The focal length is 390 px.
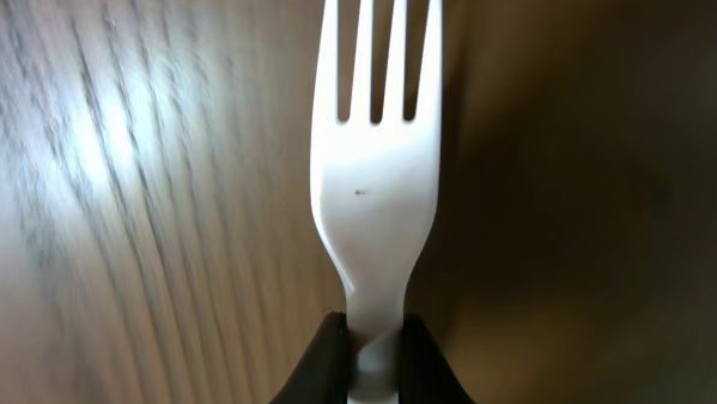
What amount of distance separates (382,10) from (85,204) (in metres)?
0.090

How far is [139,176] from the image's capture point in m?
0.100

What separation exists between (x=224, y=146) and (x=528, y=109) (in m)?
0.078

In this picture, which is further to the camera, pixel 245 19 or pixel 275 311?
pixel 275 311

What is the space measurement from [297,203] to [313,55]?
0.124ft

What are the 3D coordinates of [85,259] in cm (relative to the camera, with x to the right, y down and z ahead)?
(-7.6, 1.6, 10.9)

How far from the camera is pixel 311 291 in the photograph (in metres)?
0.117

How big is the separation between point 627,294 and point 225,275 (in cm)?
12.8

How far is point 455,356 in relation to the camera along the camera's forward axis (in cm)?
13.2

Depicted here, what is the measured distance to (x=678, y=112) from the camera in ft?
0.330

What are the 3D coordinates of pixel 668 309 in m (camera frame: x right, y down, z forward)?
(0.106, 0.037, 0.129)

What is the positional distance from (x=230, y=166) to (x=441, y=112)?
5.5cm

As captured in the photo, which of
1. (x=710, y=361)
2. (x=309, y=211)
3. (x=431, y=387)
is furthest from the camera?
(x=710, y=361)

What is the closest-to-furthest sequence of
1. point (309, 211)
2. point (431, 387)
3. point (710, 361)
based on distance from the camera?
point (431, 387)
point (309, 211)
point (710, 361)

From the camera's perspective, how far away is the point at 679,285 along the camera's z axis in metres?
0.125

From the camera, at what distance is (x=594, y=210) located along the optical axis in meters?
0.111

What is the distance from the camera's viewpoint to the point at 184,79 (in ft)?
0.299

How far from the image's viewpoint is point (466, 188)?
0.106m

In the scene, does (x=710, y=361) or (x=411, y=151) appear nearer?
(x=411, y=151)

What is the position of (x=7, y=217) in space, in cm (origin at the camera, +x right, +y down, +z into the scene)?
(-9.2, 0.4, 10.3)

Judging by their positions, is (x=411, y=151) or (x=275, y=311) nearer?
(x=411, y=151)

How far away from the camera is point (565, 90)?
9.7 centimetres
